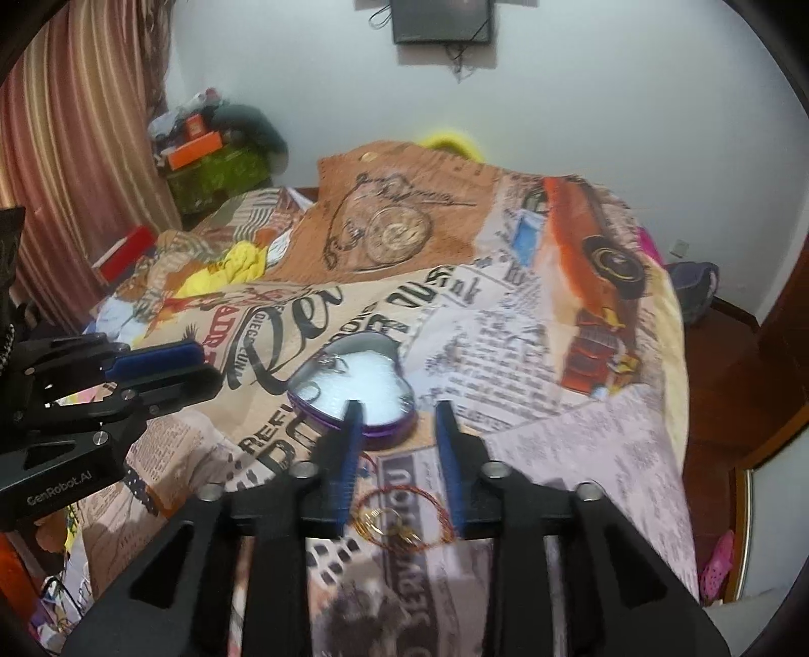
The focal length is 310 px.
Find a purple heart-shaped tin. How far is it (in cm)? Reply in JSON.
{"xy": [385, 430], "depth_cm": 21.3}
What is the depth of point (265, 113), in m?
1.28
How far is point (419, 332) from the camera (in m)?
0.31
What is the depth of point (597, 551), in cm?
4.3
